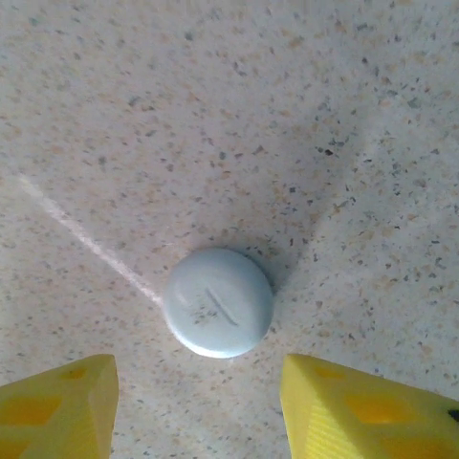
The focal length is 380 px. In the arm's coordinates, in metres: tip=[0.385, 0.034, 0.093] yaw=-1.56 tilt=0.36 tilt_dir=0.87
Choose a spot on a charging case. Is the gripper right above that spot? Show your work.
Charging case: pixel (219, 302)
Where the gripper would land: (240, 284)
Offset right in the image ≈ -0.008 m
Offset up in the image ≈ -0.008 m
Image right, in the arm's axes = (cos(yaw), sin(yaw)) = (cos(-1.56), sin(-1.56)) = (0.011, -1.000)
Image up, in the arm's axes = (-sin(yaw), cos(yaw)) = (1.000, 0.011)
Move = offset right * image right + offset up * image up = -0.008 * (0.011, -1.000) + (-0.008) * (1.000, 0.011) = (-0.008, 0.008) m
Goal = tip + move = (0.385, 0.034) + (-0.008, 0.008) = (0.377, 0.042) m
Length of the move = sqrt((-0.008)^2 + 0.008^2) = 0.011 m
Lined up (within 0.02 m)? 0.011 < 0.02, so yes
